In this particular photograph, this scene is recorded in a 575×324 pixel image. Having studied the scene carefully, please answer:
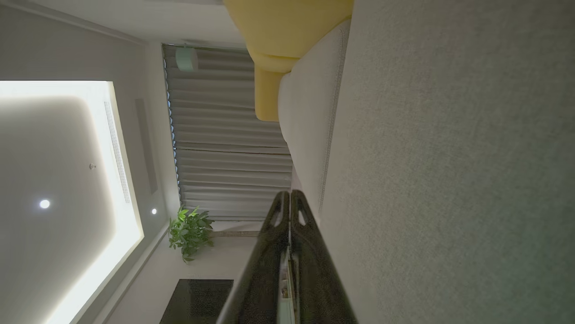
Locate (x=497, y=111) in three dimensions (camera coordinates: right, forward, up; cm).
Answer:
(10.9, 11.1, 3.6)

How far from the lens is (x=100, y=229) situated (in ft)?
8.937

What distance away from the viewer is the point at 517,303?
0.102m

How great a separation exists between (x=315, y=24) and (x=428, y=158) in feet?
2.192

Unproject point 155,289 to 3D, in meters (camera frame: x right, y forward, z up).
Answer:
(-1.697, 2.801, -1.398)

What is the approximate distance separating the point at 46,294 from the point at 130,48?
2945 millimetres

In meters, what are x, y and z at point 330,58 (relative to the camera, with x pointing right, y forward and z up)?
(0.106, 0.553, 0.305)

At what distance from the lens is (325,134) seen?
590mm

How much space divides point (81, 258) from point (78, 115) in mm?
1580

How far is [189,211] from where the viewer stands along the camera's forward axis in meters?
3.658

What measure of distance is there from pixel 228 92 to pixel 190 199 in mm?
2034

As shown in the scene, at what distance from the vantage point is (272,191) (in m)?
4.120

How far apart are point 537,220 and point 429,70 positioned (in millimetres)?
116

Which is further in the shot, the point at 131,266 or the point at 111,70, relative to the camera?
the point at 131,266

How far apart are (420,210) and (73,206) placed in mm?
3222

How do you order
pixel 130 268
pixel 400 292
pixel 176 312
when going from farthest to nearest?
1. pixel 130 268
2. pixel 176 312
3. pixel 400 292

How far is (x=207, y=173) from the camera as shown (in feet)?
12.926

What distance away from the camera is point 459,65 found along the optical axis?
133 millimetres

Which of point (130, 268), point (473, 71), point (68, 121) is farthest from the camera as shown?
point (130, 268)

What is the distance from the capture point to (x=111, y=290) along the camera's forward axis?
2687 millimetres

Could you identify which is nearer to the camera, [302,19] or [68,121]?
[302,19]

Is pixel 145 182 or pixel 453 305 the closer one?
pixel 453 305

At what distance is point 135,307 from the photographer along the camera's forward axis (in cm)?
256.6
